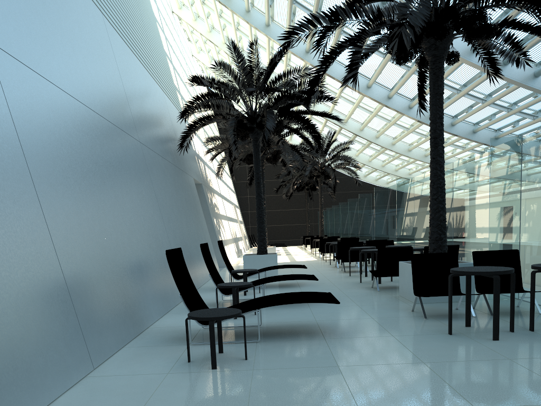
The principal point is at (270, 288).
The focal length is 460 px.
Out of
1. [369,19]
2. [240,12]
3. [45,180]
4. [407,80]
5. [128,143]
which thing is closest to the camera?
[45,180]

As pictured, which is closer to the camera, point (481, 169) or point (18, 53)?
point (18, 53)

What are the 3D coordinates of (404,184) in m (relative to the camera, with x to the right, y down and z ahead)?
(3.79, -2.96, 13.05)

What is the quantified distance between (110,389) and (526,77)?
14.3 metres

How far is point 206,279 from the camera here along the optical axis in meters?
12.8

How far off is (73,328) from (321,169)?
23651 mm

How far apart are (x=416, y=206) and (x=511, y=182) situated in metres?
5.52

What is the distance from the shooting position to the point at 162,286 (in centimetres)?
805

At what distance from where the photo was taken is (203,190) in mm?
17446

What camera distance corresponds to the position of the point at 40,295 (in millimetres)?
4040

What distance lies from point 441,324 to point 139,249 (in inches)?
182

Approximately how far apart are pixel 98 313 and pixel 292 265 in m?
6.60

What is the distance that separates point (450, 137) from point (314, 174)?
7.60 metres

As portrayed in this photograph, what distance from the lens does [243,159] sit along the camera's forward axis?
19196 millimetres

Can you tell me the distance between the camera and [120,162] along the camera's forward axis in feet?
24.8

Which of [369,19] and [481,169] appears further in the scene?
[481,169]

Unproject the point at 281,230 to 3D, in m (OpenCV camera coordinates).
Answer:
(0.94, -4.86, 38.27)

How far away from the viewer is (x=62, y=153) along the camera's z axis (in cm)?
531

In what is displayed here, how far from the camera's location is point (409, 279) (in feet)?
26.2

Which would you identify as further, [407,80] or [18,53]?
[407,80]

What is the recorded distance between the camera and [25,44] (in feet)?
16.8

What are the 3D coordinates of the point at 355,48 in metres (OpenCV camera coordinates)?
(1.26, -3.56, 6.82)

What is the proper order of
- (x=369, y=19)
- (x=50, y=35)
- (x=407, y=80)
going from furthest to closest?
(x=407, y=80) → (x=369, y=19) → (x=50, y=35)
